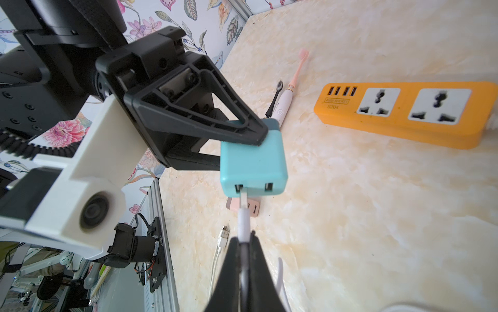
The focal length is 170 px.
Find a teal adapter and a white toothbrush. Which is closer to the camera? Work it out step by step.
Teal adapter: at (253, 167), depth ≈ 9.8 cm
White toothbrush: at (281, 108), depth ≈ 32.8 cm
Depths: 9.8 < 32.8
Answer: teal adapter
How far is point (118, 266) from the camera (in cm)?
45.1
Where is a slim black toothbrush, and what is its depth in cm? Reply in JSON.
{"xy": [281, 83], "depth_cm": 35.8}
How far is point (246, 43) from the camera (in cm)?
57.0
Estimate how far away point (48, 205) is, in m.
0.081
